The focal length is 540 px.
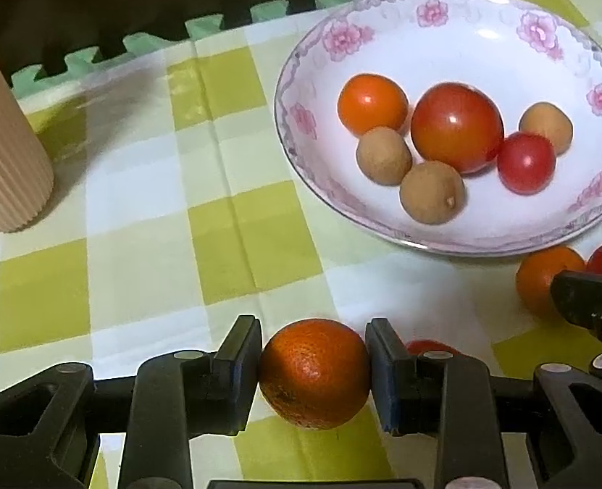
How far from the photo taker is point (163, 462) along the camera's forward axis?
2.80 inches

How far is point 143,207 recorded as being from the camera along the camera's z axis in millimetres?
275

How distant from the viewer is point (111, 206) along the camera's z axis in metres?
0.278

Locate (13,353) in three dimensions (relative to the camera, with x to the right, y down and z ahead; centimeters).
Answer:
(-14.0, 5.5, 23.4)

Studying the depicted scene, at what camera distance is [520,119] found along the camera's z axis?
0.249 meters

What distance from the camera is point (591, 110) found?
25.2 cm

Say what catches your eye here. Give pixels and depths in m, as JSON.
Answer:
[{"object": "small orange", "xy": [314, 384], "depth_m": 0.136}, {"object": "plate", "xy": [462, 43], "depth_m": 0.297}]

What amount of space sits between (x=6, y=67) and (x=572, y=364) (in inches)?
16.13

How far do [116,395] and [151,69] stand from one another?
0.281 metres

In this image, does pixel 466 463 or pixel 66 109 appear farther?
pixel 66 109

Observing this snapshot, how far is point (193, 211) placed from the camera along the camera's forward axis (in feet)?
0.888

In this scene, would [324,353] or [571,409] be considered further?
[324,353]

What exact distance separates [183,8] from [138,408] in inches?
12.89

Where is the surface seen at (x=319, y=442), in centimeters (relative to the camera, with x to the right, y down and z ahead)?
(0.7, 7.8, 20.4)

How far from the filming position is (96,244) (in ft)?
0.870

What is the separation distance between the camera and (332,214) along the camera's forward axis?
260 millimetres

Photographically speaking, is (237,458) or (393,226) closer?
(237,458)
